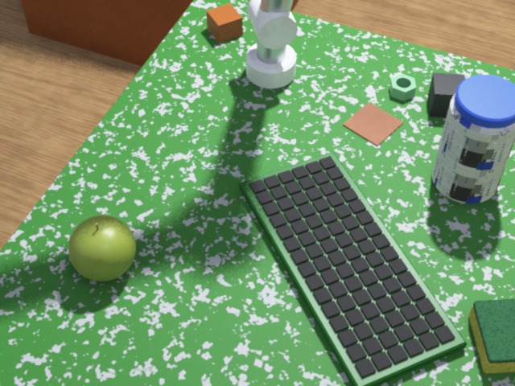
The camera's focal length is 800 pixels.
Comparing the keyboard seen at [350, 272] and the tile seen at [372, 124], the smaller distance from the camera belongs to the keyboard.
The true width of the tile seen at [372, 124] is 0.06 m.
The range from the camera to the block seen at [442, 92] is 1.04 m.
